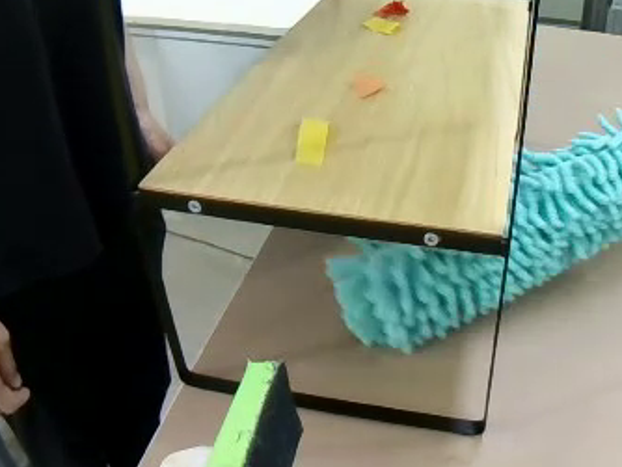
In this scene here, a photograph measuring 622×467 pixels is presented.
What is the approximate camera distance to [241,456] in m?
0.12

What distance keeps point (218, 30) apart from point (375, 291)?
735mm

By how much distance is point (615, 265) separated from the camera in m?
0.53

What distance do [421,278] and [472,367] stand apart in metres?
0.08

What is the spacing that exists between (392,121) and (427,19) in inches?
7.83

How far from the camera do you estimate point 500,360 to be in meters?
0.46

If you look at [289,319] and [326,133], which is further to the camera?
[289,319]

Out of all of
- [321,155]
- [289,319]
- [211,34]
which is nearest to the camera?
[321,155]

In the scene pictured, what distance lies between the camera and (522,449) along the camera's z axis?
1.308ft

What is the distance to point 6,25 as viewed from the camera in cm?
49.3

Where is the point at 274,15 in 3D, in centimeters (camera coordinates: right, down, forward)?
(-6.6, -35.4, 107.0)

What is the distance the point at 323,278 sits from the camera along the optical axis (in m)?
0.54

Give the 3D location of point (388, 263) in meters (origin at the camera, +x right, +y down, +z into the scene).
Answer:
(0.051, 0.020, 0.448)

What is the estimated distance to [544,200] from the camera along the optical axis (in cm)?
46.0

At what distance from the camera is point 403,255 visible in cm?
44.6

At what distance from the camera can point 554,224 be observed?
456 mm

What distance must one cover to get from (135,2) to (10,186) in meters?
0.73

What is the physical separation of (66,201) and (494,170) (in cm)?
39.8

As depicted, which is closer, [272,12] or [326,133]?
[326,133]

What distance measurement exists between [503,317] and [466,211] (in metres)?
0.19

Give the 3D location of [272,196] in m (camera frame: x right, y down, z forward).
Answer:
(-0.020, -0.019, 0.351)

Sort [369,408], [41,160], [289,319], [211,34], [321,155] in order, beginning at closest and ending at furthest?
[321,155]
[369,408]
[289,319]
[41,160]
[211,34]
